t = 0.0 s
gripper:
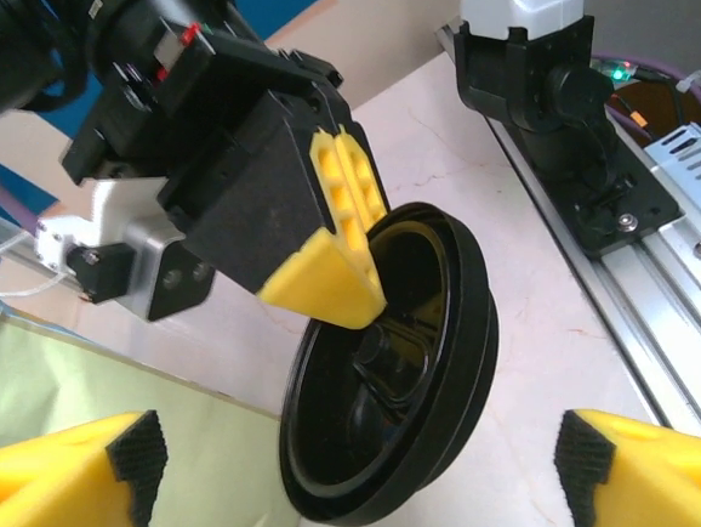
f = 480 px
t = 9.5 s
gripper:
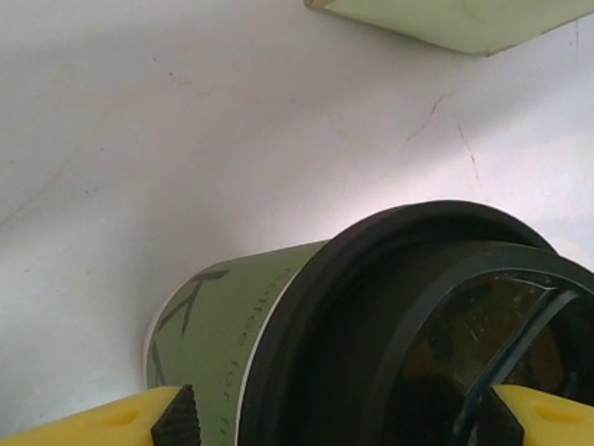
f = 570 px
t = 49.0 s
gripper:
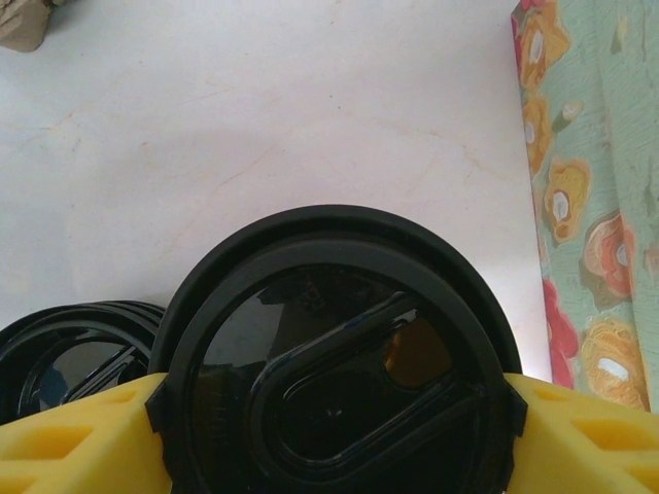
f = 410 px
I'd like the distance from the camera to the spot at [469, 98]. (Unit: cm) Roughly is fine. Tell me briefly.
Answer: 21 cm.
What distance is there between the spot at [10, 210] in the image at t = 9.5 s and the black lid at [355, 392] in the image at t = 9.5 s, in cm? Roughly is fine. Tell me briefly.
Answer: Roughly 13 cm.
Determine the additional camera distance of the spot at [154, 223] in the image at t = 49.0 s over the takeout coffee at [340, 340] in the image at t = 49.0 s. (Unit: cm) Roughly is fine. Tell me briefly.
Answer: Just about 12 cm.
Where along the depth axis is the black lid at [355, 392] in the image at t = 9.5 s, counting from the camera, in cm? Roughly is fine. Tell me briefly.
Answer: Around 9 cm.
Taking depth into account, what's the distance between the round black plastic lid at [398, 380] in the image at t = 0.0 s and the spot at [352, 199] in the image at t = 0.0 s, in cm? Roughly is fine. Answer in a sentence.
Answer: It's about 6 cm.
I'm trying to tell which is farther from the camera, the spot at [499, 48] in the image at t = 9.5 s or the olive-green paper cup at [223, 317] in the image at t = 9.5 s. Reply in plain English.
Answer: Farther: the spot at [499, 48] in the image at t = 9.5 s
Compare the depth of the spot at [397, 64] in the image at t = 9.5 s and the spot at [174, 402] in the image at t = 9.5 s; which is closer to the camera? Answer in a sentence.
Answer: It's the spot at [174, 402] in the image at t = 9.5 s.
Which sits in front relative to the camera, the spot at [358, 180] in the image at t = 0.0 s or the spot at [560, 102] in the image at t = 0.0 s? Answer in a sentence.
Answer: The spot at [358, 180] in the image at t = 0.0 s is closer to the camera.
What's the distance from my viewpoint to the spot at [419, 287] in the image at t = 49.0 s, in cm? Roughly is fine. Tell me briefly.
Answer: Approximately 8 cm.
